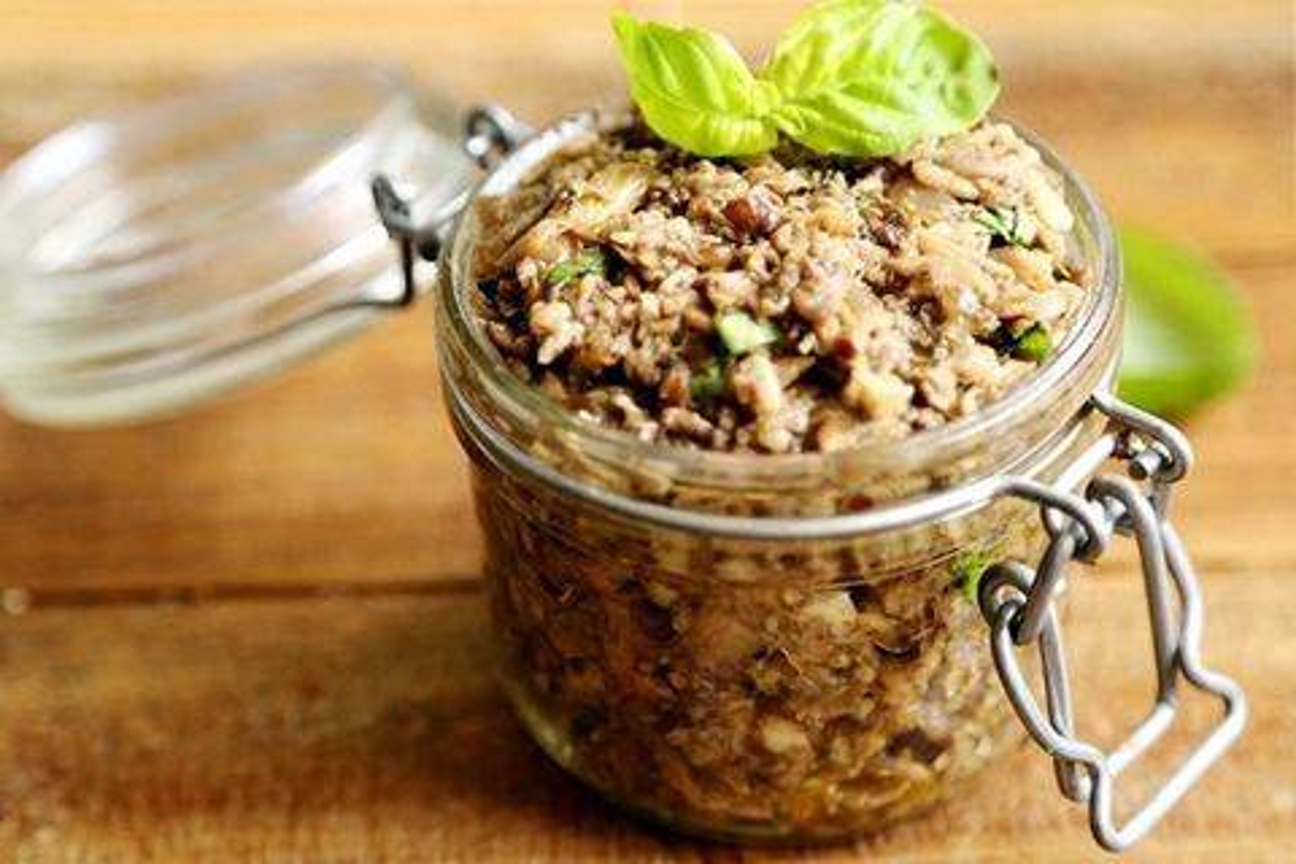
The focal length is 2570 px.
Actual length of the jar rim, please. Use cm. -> 8 centimetres
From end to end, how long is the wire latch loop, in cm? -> 6 centimetres
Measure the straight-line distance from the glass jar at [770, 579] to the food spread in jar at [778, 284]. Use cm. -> 4 centimetres
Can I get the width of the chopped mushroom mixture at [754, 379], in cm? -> 7 centimetres
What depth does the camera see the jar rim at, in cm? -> 31 centimetres
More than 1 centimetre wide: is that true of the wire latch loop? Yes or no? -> yes
